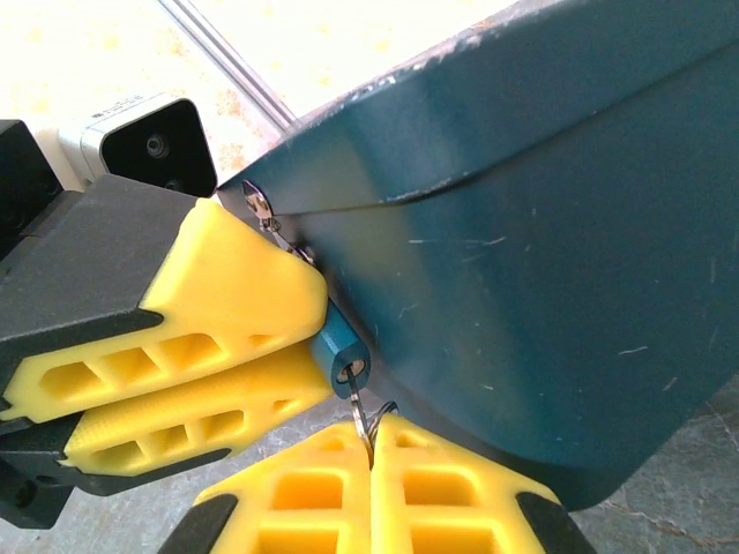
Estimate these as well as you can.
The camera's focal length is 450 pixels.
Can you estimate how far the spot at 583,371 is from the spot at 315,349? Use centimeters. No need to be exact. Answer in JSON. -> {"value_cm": 6}
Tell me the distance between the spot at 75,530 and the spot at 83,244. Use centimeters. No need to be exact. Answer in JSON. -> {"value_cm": 37}
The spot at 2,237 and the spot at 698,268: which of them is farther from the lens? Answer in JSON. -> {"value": "spot at 2,237"}
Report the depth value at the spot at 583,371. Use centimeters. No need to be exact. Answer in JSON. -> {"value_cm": 7}
